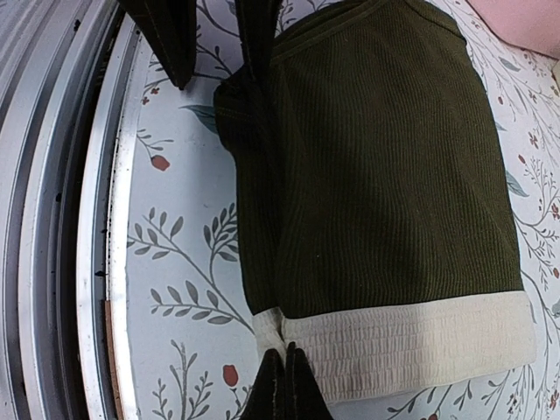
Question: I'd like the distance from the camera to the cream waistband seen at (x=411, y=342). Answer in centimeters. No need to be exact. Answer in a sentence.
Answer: In camera coordinates, the cream waistband seen at (x=411, y=342) has a depth of 10 cm.

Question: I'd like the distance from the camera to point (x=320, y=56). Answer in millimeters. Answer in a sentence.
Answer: In this image, the depth of point (x=320, y=56) is roughly 137 mm.

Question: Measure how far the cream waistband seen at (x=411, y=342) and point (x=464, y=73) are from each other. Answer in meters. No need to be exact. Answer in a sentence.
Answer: The vector from the cream waistband seen at (x=411, y=342) to point (x=464, y=73) has a length of 0.16 m.

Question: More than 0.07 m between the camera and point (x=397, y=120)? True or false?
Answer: True

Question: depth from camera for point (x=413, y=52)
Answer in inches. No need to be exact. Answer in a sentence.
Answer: From where the picture was taken, point (x=413, y=52) is about 6 in away.

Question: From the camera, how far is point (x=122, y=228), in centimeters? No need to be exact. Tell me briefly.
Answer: The depth of point (x=122, y=228) is 11 cm.

